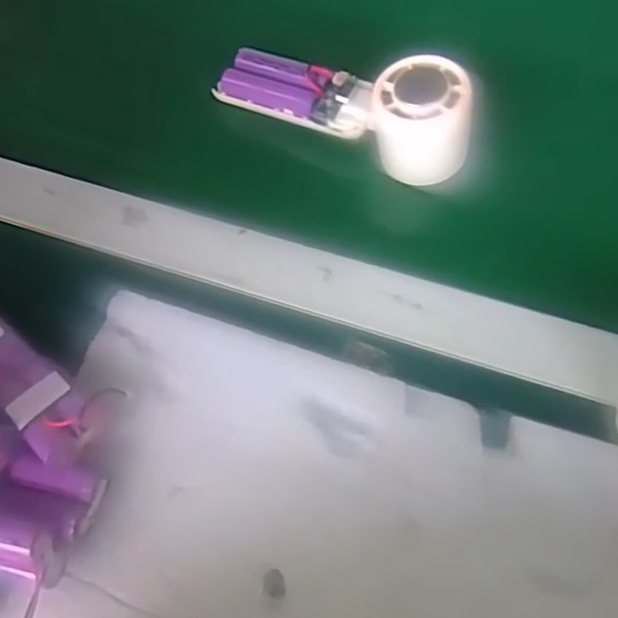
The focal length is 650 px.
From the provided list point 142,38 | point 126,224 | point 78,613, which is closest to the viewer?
point 78,613

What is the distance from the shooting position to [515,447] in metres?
0.323

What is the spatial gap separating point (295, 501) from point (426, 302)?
13.1 centimetres

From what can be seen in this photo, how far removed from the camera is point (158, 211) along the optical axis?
396 millimetres

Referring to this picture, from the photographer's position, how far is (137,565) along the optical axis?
0.306 metres

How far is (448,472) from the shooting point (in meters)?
0.321

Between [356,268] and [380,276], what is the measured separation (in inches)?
0.59

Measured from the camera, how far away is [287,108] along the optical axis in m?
0.408

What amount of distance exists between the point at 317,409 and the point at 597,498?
0.460 feet

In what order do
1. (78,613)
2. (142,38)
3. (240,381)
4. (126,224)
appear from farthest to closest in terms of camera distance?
(142,38)
(126,224)
(240,381)
(78,613)

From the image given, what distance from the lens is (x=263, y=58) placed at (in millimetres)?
417

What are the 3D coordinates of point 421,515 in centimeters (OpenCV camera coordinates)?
(5.5, 10.1, 31.6)

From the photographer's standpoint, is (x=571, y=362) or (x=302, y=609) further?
(x=571, y=362)

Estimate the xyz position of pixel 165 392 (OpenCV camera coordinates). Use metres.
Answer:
(-0.075, 0.043, 0.337)

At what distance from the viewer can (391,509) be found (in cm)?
31.7

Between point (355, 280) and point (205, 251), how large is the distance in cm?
9.1

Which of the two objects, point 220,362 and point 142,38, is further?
point 142,38

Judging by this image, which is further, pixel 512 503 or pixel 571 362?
pixel 571 362

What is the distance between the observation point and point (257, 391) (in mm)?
340

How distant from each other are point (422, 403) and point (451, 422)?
17 mm

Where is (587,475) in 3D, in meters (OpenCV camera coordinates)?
(0.134, 0.080, 0.310)

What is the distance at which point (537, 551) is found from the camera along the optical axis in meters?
0.302

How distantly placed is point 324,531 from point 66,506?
0.400 ft
